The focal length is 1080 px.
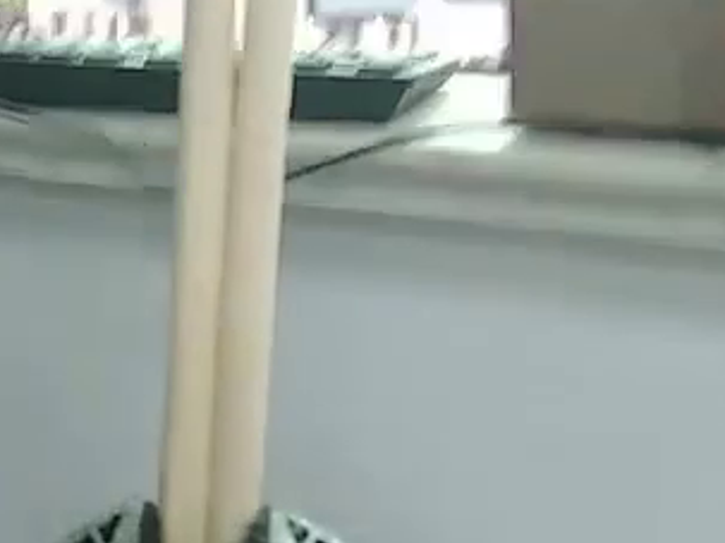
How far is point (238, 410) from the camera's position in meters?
0.124

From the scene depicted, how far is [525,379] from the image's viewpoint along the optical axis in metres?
0.436

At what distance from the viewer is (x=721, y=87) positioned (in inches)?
15.01

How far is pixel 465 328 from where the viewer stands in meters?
0.439

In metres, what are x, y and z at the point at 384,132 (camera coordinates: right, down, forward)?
(0.008, -0.053, 0.414)

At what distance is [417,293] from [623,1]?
13.5 centimetres

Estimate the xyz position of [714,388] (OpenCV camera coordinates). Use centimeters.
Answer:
(13.0, 4.4, 40.9)

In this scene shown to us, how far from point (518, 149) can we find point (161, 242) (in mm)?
172

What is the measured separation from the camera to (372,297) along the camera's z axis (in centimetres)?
45.1

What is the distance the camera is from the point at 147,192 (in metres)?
0.478

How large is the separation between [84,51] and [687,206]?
0.257 metres

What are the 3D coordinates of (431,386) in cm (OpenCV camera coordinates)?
(2.9, 4.8, 45.3)

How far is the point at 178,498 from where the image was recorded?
0.124 metres

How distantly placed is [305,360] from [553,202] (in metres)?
0.135

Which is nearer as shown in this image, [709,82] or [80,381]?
[709,82]

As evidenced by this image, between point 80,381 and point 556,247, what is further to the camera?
point 80,381

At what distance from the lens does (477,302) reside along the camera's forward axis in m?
0.434

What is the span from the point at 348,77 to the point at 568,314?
0.124 metres

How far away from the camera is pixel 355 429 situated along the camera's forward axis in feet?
1.554
